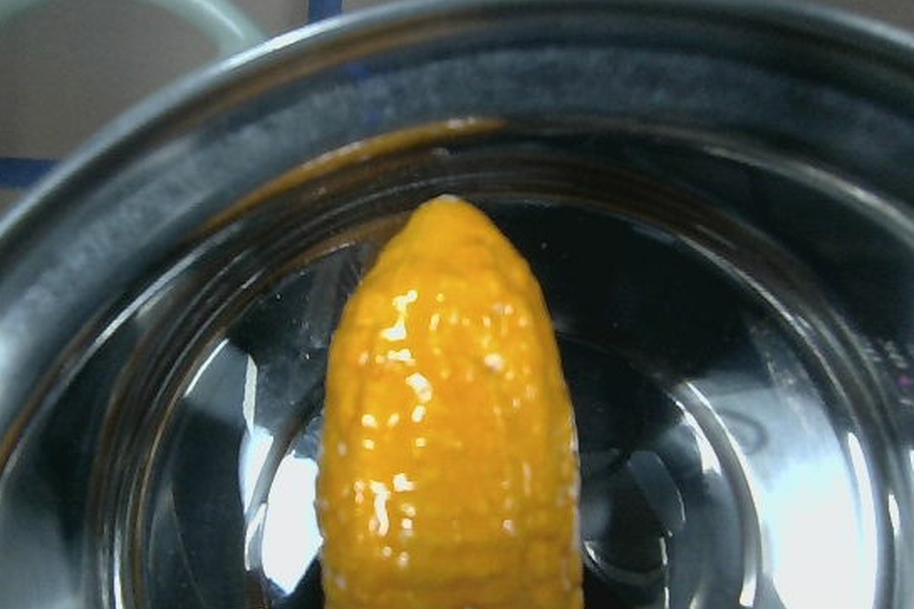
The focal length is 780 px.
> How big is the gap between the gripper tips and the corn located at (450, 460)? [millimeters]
54 mm away.
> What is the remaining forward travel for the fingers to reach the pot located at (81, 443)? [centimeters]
About 1.1 cm.
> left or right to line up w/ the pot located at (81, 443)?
Left, I think.
